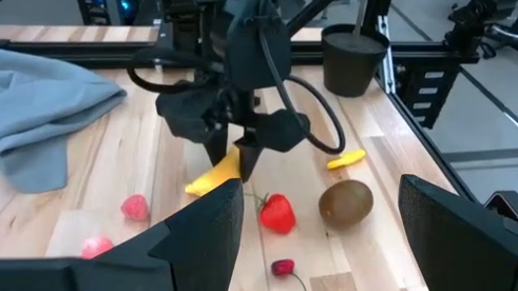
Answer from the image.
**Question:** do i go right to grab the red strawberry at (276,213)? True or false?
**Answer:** false

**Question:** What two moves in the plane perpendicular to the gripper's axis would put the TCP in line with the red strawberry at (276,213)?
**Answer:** left: 24 mm, down: 159 mm

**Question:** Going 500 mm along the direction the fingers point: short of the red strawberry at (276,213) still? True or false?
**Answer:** false

